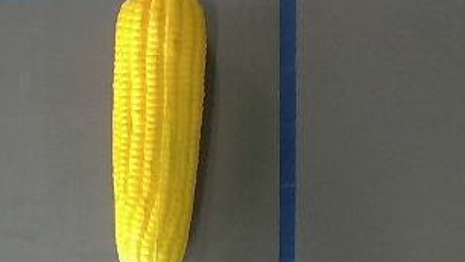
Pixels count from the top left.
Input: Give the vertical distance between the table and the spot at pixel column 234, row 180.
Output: Approx. 0.0 cm.
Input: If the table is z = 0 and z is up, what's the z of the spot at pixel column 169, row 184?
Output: Approx. 3.5 cm.
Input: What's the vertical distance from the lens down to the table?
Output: Approx. 42.6 cm.
